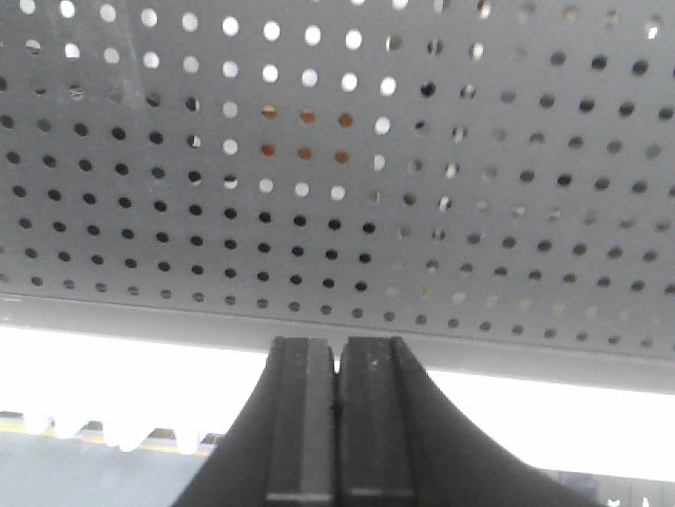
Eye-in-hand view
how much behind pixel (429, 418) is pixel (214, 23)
0.128 metres
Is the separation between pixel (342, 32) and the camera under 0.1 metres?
No
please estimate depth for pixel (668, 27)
0.199 metres
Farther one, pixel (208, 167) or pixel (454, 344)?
Pixel (454, 344)
